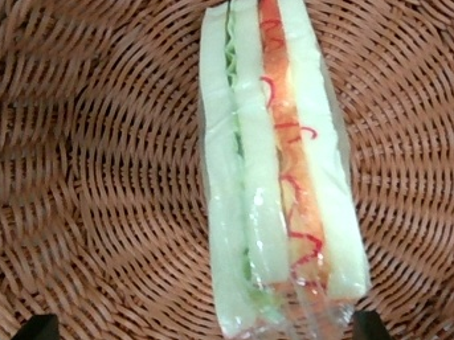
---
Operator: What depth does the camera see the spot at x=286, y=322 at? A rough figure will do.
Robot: Approximately 16 centimetres.
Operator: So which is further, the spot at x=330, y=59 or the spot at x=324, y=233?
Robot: The spot at x=330, y=59.
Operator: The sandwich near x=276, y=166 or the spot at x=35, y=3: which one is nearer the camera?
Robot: The sandwich near x=276, y=166.
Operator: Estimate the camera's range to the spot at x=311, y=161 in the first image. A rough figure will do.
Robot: Approximately 17 centimetres.
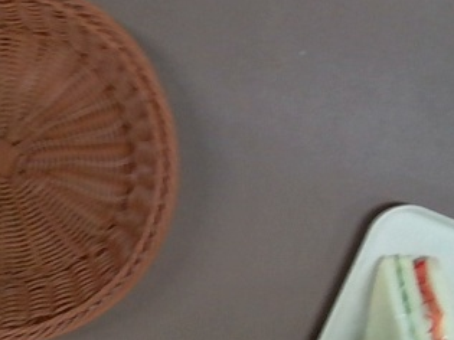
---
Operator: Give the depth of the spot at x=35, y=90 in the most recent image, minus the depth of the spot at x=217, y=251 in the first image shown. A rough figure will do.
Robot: 27 centimetres.
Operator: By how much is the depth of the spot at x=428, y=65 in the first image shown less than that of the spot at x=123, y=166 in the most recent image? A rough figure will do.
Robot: 21 centimetres.
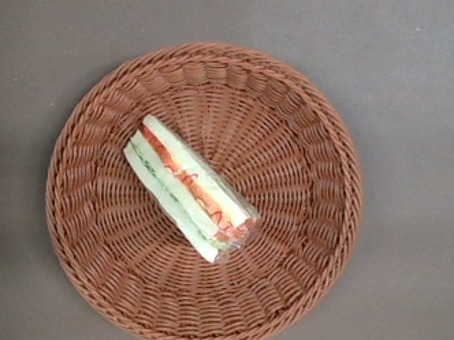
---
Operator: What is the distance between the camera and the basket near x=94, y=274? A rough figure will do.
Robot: Approximately 51 centimetres.
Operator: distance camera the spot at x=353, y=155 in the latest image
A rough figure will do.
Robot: Approximately 50 centimetres.
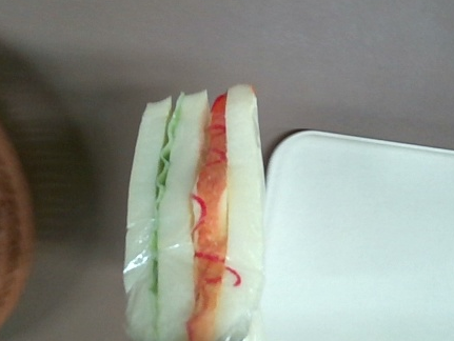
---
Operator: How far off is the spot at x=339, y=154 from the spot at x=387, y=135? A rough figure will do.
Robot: Approximately 5 centimetres.
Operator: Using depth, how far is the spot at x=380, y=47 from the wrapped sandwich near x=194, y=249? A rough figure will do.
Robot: Approximately 26 centimetres.
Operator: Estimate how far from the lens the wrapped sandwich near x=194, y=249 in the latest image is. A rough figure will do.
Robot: Approximately 15 centimetres.
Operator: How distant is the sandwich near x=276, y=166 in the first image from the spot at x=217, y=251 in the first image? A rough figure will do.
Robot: Approximately 3 centimetres.
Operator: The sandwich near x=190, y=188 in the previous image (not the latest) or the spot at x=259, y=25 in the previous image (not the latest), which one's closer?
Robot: The sandwich near x=190, y=188 in the previous image (not the latest).
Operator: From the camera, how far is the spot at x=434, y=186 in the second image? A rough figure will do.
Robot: Approximately 52 centimetres.
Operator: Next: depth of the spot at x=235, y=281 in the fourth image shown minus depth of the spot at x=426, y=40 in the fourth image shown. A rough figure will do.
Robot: Approximately -18 centimetres.
